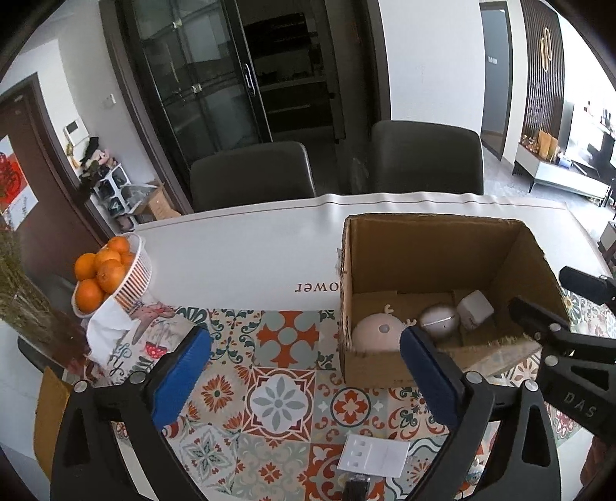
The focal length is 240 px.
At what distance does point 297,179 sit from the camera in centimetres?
57.3

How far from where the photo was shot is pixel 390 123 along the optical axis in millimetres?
579

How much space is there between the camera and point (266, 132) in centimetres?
129.2

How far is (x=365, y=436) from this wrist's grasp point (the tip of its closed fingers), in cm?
19.5

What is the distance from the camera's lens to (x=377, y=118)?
112.0cm

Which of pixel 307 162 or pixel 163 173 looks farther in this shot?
pixel 163 173

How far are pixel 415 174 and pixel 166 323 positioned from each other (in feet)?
2.380

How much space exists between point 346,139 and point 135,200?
156.6cm

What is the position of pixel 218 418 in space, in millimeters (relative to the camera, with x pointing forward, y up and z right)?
(260, -217, -121)

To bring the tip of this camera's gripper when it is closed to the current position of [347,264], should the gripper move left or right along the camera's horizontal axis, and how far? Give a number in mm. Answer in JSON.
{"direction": "right", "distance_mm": 39}

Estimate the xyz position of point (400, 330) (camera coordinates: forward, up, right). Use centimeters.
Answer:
(26.2, -8.3, 11.5)

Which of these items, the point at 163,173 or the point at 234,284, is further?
the point at 163,173

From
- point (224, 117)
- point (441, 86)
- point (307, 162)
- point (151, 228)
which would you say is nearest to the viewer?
point (307, 162)

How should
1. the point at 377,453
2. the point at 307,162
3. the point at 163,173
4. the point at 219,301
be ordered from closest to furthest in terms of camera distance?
the point at 377,453
the point at 219,301
the point at 307,162
the point at 163,173

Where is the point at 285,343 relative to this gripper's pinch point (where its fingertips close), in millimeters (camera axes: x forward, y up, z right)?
(197, -82, -28)

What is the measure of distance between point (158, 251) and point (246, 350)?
39.4 cm

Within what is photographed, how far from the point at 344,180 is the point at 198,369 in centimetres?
173.7

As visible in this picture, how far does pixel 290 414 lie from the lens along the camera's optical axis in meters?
0.258

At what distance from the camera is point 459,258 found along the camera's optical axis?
0.261m

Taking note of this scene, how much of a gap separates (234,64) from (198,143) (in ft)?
2.016

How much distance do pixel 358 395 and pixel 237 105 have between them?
1515 millimetres

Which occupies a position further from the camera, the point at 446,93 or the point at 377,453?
the point at 446,93

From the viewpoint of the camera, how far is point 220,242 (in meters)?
0.504

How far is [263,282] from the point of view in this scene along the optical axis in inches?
16.16

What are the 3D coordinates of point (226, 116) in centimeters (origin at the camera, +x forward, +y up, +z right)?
(122.5, 90.9, -49.1)

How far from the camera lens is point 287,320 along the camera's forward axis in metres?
0.354

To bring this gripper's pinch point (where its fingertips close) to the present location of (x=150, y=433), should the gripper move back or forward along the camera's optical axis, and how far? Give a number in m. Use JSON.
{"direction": "back", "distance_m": 0.089}
